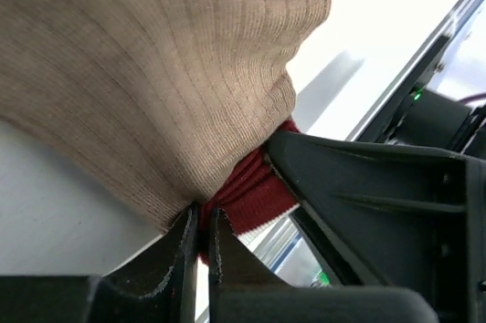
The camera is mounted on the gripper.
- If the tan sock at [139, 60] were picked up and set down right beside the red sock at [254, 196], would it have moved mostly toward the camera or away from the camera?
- away from the camera
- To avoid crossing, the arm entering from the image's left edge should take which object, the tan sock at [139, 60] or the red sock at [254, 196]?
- the tan sock
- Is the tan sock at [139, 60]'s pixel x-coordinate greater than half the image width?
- no
